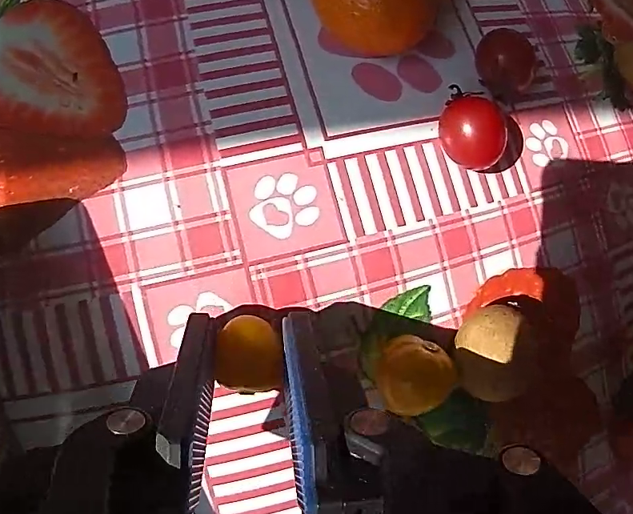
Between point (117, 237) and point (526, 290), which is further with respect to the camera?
point (526, 290)

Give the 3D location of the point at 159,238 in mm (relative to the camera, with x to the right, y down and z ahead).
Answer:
(-43, -5, 131)

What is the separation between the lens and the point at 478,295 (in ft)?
0.486

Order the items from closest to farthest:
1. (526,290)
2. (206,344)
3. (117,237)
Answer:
(206,344) < (117,237) < (526,290)

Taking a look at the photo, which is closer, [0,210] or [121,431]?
[121,431]

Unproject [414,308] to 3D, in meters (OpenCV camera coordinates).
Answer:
(0.029, 0.015, 0.143)

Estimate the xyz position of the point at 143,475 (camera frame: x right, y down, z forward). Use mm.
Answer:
(-27, 37, 72)

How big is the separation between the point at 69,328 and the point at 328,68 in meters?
0.110

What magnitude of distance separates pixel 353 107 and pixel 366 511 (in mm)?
114

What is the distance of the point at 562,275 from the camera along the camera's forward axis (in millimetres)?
155

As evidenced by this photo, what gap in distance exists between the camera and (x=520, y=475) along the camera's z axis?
70 mm

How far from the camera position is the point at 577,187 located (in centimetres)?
16.1

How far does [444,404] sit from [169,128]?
11.6cm

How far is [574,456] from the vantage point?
15.0cm

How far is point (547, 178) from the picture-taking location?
0.159 metres

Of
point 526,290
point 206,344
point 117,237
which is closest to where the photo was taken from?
point 206,344

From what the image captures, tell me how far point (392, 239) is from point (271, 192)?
0.038 m

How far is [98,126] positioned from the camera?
5.13 inches

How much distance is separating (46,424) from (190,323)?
0.182 ft

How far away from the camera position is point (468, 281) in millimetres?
148

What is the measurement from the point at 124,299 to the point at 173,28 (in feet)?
0.278

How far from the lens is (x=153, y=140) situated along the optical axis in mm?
133

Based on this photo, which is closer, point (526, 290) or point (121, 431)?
point (121, 431)
